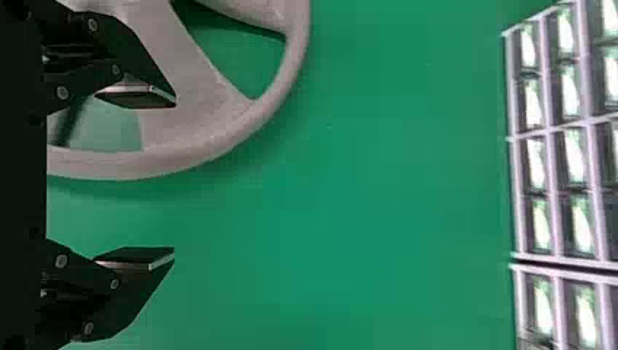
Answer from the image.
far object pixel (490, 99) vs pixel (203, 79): pixel (490, 99)
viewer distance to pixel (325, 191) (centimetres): 30.9
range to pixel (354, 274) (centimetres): 30.7
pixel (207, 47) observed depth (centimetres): 28.2
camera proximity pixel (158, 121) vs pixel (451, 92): pixel (158, 121)
